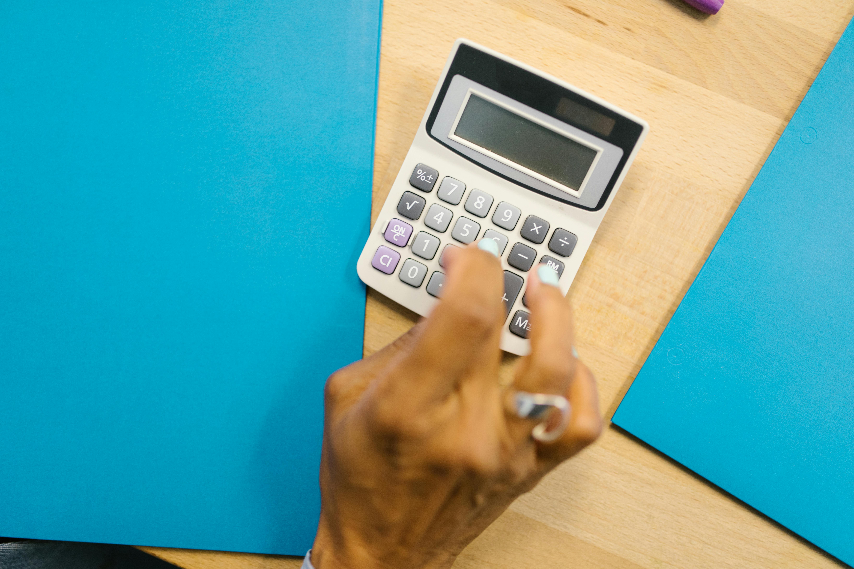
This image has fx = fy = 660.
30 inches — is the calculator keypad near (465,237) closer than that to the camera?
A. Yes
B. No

A

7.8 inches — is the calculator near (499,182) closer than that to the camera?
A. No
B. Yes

A

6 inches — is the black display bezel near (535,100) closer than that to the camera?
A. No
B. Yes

A

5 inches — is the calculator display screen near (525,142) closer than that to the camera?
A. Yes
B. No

B

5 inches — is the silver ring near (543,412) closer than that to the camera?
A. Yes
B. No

B

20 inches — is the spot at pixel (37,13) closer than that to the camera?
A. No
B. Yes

B

